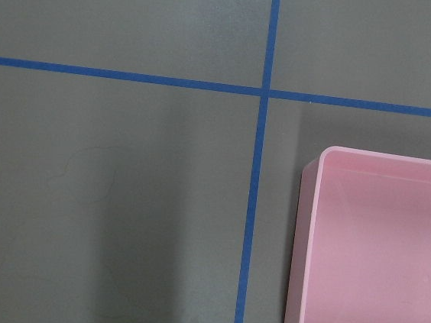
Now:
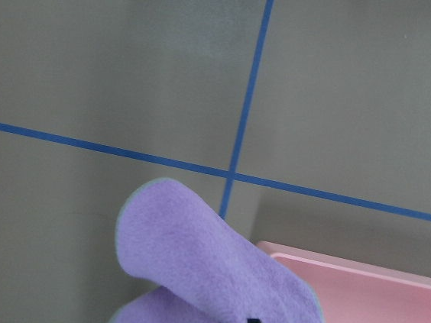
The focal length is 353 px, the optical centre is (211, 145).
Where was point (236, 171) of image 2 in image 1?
[270, 88]
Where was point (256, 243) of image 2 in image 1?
[302, 166]
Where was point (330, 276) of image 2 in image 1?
[395, 197]
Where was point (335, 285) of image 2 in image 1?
[403, 208]
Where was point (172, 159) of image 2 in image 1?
[197, 79]
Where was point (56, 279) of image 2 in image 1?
[80, 220]
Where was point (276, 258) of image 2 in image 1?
[327, 180]
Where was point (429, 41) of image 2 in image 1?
out of view
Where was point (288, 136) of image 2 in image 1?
[326, 43]
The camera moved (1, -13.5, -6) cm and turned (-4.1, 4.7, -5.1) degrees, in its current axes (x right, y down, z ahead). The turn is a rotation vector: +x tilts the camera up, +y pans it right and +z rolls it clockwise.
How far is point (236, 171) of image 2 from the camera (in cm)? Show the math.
In image 1: (270, 88)
Lens distortion: small
Without the rotation = (270, 88) rotated by (4.1, -4.7, 5.1) degrees = (247, 67)
Shift in y = 67 − 171 = -104 px
Pixels from centre = 67 − 145 = -78 px
Depth = (focal length × move down − pixels from centre × move ahead) / shift = (353 × (-13.5) − (-78) × (-6)) / (-104) = (-4765.5 − 468) / (-104) = -5233.5 / (-104) = 50.3 cm
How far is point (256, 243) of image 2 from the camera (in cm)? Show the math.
In image 1: (302, 166)
Lens distortion: small
Without the rotation = (302, 166) rotated by (4.1, -4.7, 5.1) degrees = (270, 147)
Shift in y = 147 − 243 = -96 px
Pixels from centre = 147 − 145 = 2 px
Depth = (focal length × move down − pixels from centre × move ahead) / shift = (353 × (-13.5) − 2 × (-6)) / (-96) = (-4765.5 − (-12)) / (-96) = -4753.5 / (-96) = 49.5 cm
